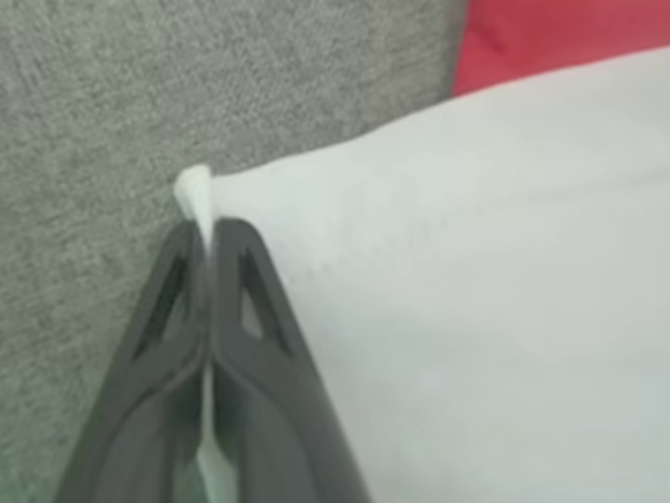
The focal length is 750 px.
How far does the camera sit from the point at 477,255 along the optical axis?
107 mm

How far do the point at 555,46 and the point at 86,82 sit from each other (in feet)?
0.233

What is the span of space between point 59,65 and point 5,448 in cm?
5.4

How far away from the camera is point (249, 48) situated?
4.29 inches

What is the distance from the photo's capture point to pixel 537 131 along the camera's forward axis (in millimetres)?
113

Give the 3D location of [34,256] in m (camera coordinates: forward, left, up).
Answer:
(0.094, 0.040, -0.001)

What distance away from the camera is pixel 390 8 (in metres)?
0.116

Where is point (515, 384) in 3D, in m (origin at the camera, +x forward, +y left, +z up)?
(0.104, -0.023, -0.017)

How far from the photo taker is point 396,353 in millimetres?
101

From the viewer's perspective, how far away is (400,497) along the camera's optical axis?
9.9 cm

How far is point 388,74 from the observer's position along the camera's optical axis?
0.113m

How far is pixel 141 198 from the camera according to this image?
0.100 m

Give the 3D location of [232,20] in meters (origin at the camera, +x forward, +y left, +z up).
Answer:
(0.109, 0.015, 0.035)

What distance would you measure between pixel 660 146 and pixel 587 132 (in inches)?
0.42

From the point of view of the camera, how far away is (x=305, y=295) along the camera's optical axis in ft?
0.331

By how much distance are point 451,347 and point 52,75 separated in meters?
0.067

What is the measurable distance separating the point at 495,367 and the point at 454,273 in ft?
0.044
